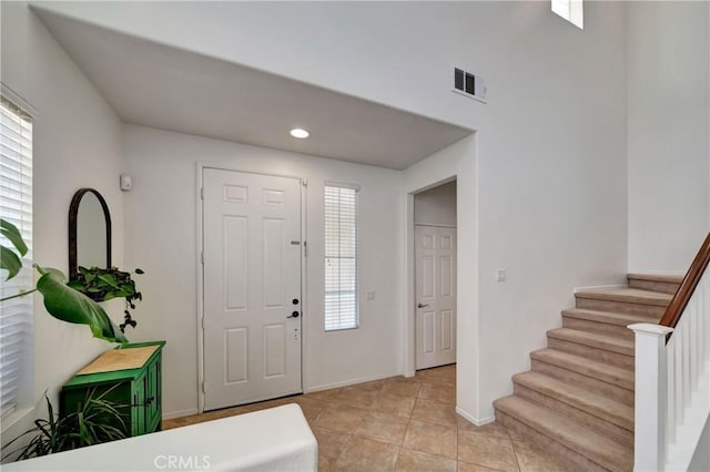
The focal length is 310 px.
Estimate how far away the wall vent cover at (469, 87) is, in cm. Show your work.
Opposite edges: (454, 67), (485, 102)
Actual size ≈ 40.2 cm
Size in the image = √((485 - 454)² + (102 - 67)²) = 47 px
Depth = focal length × actual size / size in the image = 310 × 40.2 / 47 = 265.1 cm
